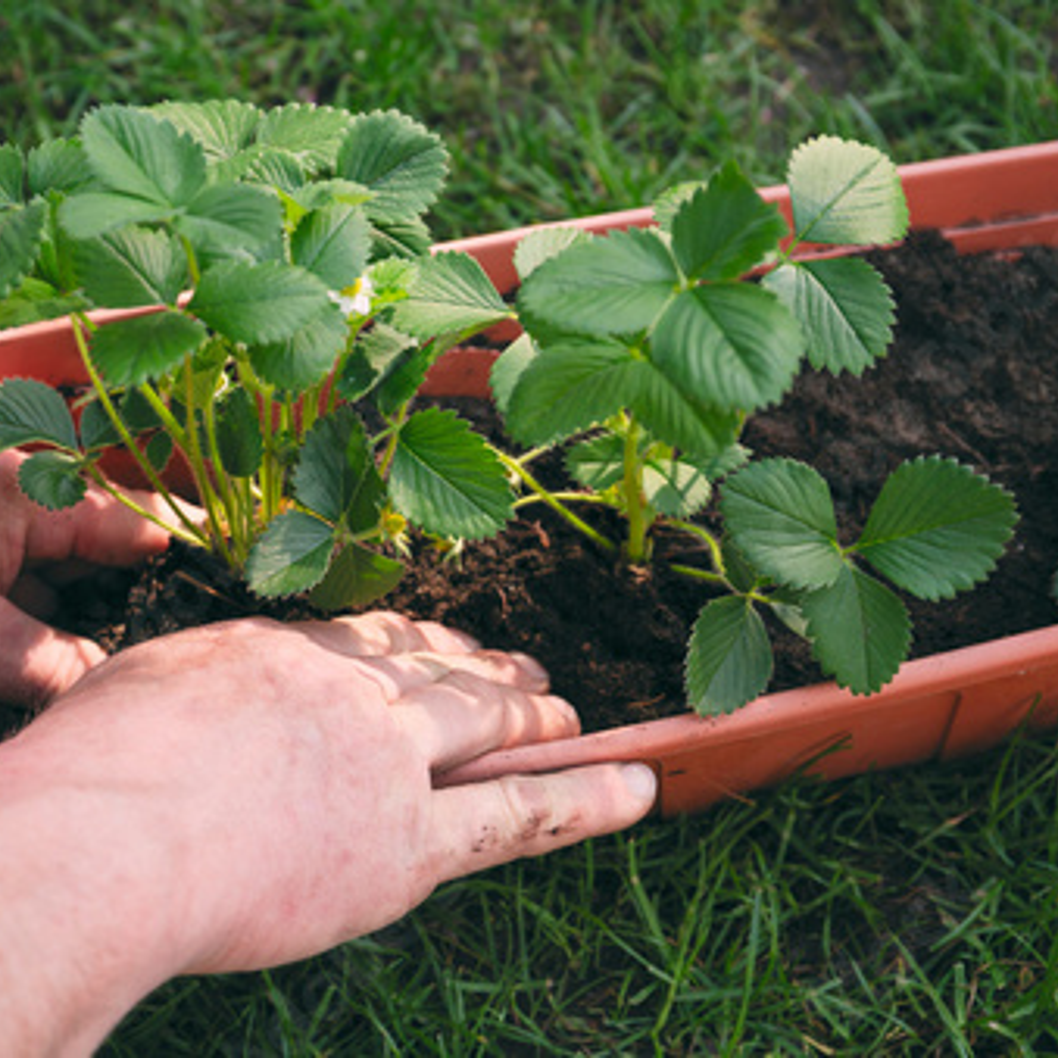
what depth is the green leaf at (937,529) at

Its depth is about 22.8 inches.

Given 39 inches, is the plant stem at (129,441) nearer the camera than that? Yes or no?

Yes

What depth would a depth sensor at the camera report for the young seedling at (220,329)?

It's roughly 20.5 inches from the lens.

